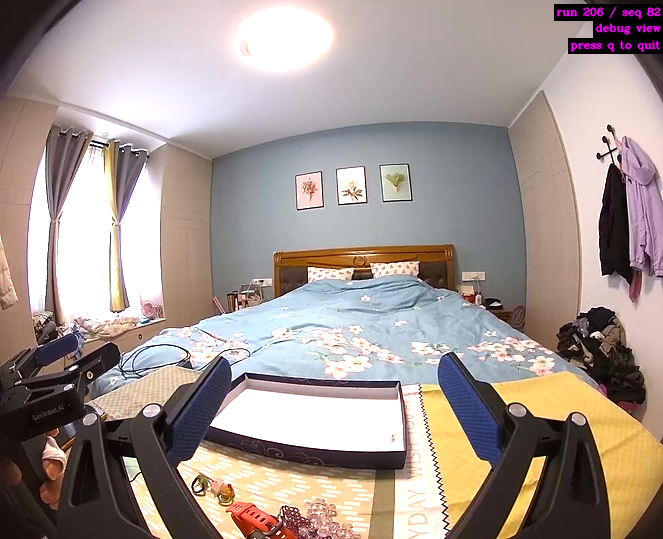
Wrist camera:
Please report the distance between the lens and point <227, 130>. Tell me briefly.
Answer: 216 cm or so.
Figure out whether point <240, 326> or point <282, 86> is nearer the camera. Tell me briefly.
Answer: Looks like point <240, 326>.
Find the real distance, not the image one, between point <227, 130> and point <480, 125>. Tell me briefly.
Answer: Around 273 cm, point to point.
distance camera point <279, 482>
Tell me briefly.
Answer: The depth is 22 cm.
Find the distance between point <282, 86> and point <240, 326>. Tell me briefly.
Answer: Roughly 187 cm in a straight line.
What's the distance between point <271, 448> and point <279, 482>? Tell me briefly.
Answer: Just about 5 cm.
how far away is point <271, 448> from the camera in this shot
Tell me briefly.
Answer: 26 cm, roughly.
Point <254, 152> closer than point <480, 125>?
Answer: no
